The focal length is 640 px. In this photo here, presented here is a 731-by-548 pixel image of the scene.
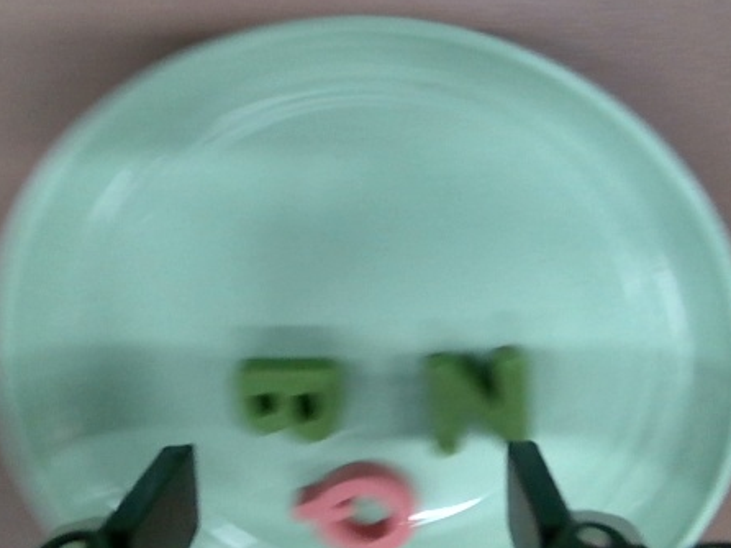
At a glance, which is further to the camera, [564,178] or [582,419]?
[582,419]

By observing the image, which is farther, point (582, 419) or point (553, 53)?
point (582, 419)

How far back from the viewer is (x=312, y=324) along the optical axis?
0.186 meters

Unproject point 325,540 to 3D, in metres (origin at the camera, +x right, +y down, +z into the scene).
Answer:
(-0.012, 0.084, 0.206)

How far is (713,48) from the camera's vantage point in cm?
15.3

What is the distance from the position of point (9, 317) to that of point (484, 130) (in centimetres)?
13.3

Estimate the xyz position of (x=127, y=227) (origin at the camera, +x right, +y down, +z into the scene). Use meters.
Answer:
(-0.065, -0.013, 0.176)

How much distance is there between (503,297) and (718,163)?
0.222 ft

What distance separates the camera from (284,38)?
0.140 m

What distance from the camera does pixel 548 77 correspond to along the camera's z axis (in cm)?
13.7

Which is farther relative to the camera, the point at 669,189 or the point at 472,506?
the point at 472,506

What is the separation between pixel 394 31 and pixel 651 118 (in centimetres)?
7.5

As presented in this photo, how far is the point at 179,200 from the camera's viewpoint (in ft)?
0.571

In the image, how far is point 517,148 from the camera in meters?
0.160

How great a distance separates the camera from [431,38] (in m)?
0.136

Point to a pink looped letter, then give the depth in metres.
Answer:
(353,516), 0.206 metres

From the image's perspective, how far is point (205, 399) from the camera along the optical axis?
19.7 cm

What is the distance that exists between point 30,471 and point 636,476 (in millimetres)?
173
